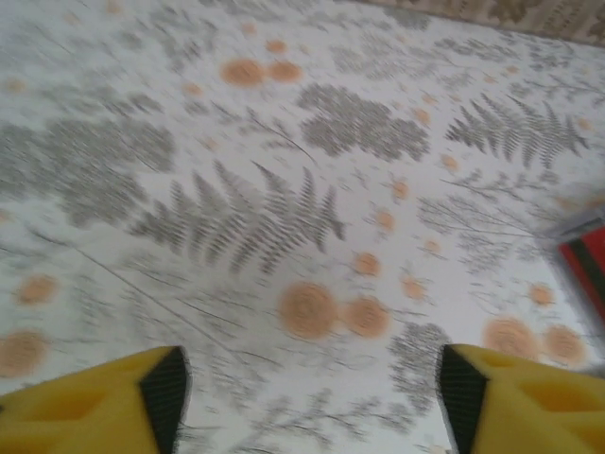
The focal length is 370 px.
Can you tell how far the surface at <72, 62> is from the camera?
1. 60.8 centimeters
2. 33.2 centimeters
2
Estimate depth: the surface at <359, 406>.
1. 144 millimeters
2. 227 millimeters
2
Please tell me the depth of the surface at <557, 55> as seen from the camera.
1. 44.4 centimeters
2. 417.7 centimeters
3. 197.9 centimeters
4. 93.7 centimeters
1
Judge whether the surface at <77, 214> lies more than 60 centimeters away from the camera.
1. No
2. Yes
1
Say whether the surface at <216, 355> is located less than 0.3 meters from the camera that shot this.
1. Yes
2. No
1
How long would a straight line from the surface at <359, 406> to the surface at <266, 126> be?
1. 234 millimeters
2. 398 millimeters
1
